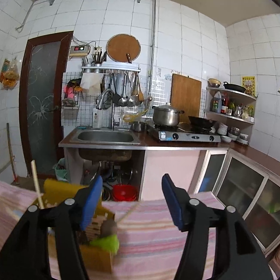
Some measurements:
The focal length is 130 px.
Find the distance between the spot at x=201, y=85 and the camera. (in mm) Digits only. 1496
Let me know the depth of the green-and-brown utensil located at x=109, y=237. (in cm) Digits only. 12.5
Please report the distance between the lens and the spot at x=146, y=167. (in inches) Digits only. 40.4
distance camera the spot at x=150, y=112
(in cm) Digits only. 143.4
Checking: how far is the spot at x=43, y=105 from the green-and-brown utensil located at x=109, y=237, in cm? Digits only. 157.3
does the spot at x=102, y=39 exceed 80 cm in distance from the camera Yes
